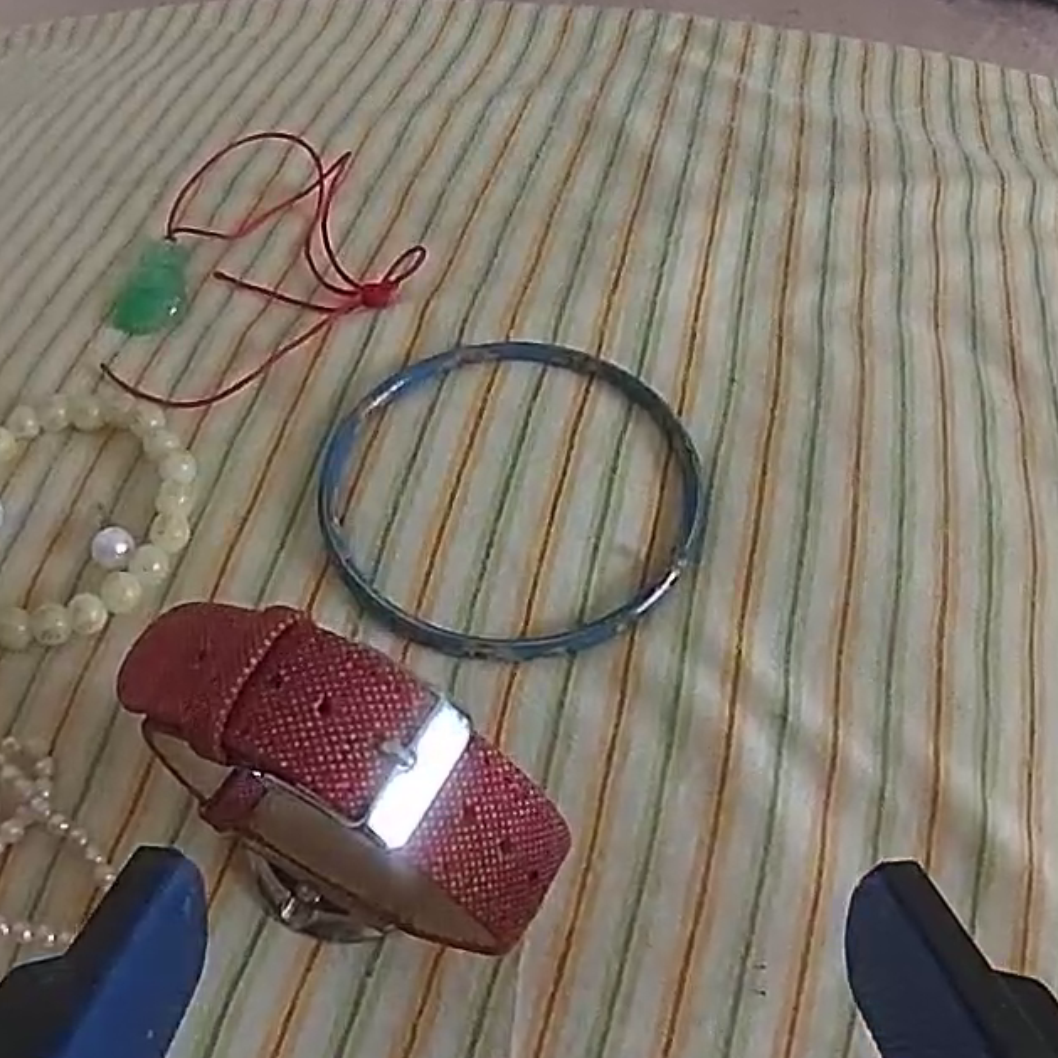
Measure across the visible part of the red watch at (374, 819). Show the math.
Real size: about 6.2 cm
Edges: (162, 614), (509, 950)
Apparent size = sqrt((509 - 162)^2 + (950 - 614)^2) = 483 px
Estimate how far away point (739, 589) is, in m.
0.181
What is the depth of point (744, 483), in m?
0.193
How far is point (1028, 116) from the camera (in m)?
0.265
